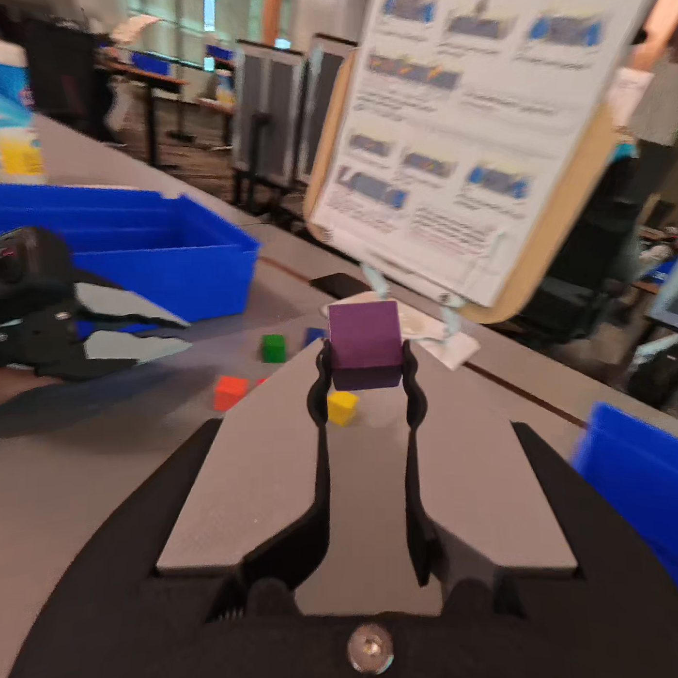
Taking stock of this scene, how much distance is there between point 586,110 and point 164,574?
464 millimetres

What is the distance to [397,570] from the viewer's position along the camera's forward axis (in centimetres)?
27.6

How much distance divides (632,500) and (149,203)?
0.712m

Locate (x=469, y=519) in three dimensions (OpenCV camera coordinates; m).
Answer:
(0.024, 0.033, 0.066)

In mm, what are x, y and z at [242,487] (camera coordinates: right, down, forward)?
(-19, 30, 76)

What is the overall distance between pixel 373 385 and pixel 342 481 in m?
0.226

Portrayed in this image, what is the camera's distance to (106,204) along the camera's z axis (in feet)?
1.905

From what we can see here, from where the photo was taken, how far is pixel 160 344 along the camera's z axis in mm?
375

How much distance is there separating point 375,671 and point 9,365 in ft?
1.138

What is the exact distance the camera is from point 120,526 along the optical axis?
0.069m

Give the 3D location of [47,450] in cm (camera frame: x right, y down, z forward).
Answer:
(-22.7, 9.1, 31.8)

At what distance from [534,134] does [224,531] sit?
0.453 meters

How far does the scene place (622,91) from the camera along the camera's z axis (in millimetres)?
3720

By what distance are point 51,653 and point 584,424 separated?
58.8 cm

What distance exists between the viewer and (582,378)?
0.617m

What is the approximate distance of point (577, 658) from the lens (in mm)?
42

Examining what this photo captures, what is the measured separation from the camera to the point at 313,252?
2.849 ft

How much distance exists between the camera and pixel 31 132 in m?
0.804
